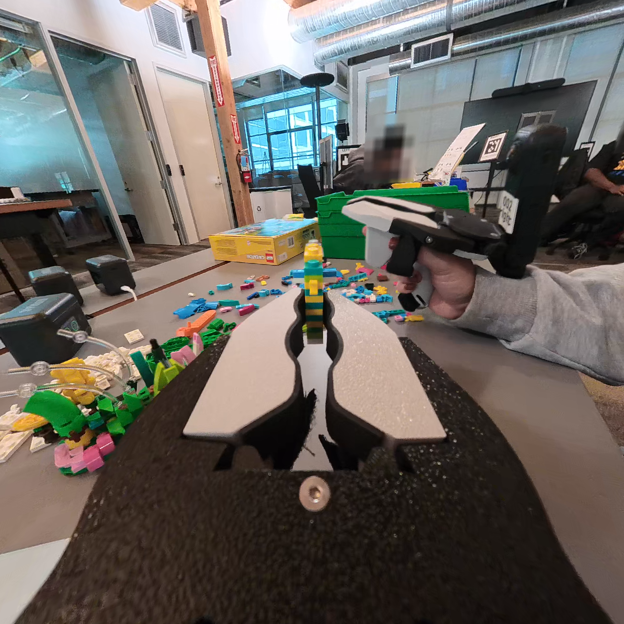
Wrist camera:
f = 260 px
**Question:** Which has more distance from the camera: the surface at (138, 128) or the surface at (462, 344)?
**Answer:** the surface at (138, 128)

**Question:** What's the depth to the surface at (604, 257)?
**Answer:** approx. 2.52 metres

**Question:** How much distance separates the camera from the surface at (233, 73)?
**Answer:** approx. 4.27 metres

